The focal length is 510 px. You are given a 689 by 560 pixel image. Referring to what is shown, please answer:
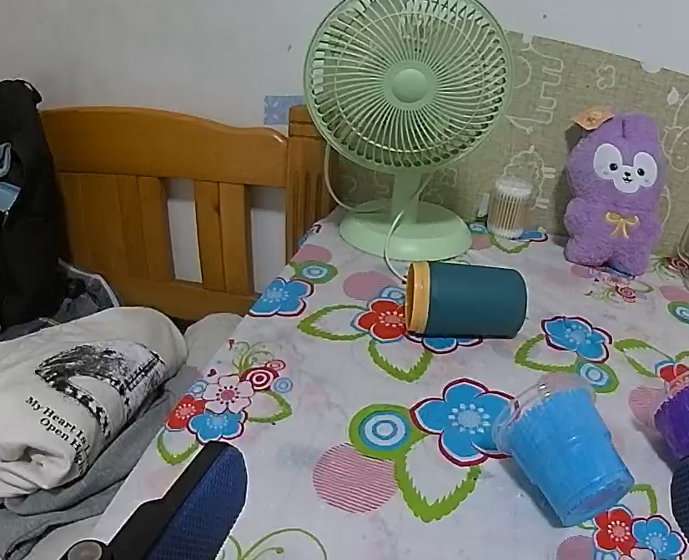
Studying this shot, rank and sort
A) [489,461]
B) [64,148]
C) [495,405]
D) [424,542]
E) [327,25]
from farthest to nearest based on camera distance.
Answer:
[64,148] → [327,25] → [495,405] → [489,461] → [424,542]

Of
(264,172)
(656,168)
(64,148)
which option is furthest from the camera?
(64,148)

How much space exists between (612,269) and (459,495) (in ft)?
1.508

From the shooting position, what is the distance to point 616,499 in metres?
0.276

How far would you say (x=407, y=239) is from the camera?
2.054 ft

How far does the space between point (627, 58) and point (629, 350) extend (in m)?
0.422

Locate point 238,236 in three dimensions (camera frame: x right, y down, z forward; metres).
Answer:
(-0.176, -0.070, 0.830)

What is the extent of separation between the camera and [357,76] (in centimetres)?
49.6

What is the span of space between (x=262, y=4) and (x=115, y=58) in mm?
290

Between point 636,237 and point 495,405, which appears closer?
point 495,405

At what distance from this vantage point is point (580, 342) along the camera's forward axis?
468 mm

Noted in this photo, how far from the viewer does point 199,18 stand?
713 mm

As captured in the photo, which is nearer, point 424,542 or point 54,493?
point 424,542

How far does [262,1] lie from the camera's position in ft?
2.231

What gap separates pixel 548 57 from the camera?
2.042 feet

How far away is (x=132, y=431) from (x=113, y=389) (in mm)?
50

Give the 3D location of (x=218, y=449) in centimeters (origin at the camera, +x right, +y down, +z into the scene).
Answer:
(-2.9, 3.6, 10.7)

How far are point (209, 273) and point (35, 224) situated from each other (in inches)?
13.25

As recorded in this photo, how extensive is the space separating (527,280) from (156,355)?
0.478 m

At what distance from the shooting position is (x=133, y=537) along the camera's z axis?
7.7 cm

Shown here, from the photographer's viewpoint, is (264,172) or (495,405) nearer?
(495,405)

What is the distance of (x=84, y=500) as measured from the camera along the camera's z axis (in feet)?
1.420

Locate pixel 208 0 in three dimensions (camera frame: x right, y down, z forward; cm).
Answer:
(-23.2, -42.7, 69.6)
